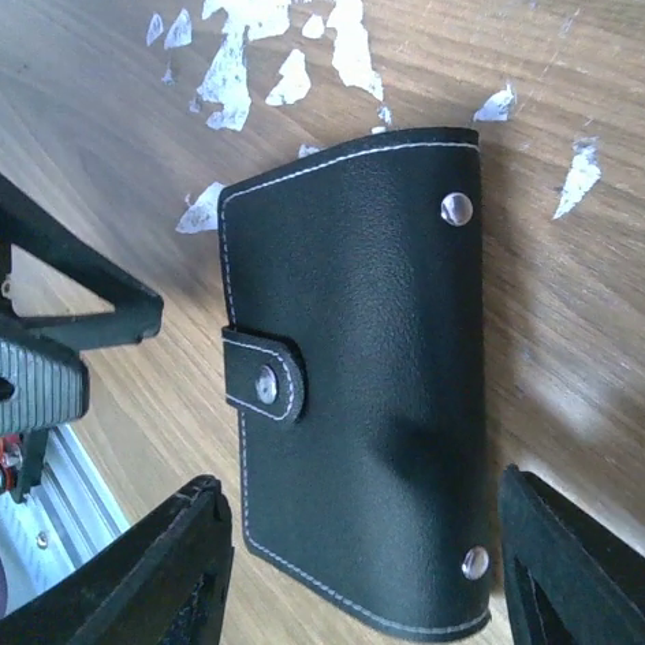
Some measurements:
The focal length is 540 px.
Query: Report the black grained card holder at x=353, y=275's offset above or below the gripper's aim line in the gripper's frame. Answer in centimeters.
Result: The TCP, moving up or down in the gripper's frame to center on the black grained card holder at x=353, y=275, needs to go 2.9 cm up.
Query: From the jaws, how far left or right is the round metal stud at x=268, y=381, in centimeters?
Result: 2.4 cm to the left to line up with the round metal stud at x=268, y=381.
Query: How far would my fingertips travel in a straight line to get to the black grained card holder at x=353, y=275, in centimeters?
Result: Around 4.8 cm, I'd say.
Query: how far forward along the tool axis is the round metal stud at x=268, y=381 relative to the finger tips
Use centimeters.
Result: 4.2 cm along the approach axis.
